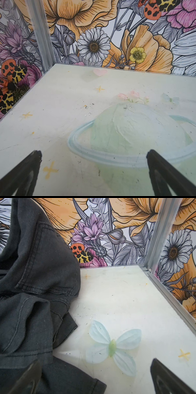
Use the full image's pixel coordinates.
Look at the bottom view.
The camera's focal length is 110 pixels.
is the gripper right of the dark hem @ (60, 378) Yes
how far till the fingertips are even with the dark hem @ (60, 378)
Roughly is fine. 0.03m more.
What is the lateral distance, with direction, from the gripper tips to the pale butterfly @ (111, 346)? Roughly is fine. Maybe 0.03m to the right.
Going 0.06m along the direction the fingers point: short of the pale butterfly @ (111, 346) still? Yes
